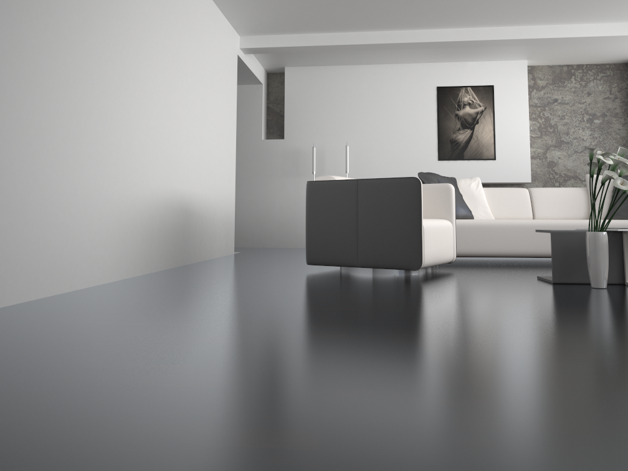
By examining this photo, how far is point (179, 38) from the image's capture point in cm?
427

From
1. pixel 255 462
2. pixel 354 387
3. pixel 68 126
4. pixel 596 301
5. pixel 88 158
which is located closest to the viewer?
pixel 255 462

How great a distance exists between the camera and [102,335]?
182 cm

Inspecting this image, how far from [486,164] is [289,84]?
9.43ft

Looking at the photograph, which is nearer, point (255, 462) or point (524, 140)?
point (255, 462)

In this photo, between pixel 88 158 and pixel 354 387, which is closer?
pixel 354 387

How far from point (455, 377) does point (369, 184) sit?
2.50m

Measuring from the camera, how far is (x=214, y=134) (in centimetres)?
527

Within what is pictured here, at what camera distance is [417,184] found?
359 centimetres

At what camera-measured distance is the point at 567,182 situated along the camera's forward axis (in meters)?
7.31

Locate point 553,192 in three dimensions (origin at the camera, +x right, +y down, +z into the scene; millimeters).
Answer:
(2356, -427, 5378)

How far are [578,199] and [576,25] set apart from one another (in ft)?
6.48

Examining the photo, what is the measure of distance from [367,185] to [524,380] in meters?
2.54

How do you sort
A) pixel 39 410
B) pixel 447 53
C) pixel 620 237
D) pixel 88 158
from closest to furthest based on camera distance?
pixel 39 410 → pixel 88 158 → pixel 620 237 → pixel 447 53

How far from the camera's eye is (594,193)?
3012 millimetres

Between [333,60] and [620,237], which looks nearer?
[620,237]

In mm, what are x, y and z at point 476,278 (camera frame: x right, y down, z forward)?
(1048, 274, 3586)

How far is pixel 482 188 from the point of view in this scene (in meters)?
5.39

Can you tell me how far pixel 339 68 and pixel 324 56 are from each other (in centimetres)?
48

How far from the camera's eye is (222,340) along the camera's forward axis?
175 cm

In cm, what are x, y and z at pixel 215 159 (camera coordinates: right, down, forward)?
(-97, -74, 536)

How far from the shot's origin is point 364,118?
7.32m

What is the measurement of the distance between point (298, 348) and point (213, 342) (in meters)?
0.27
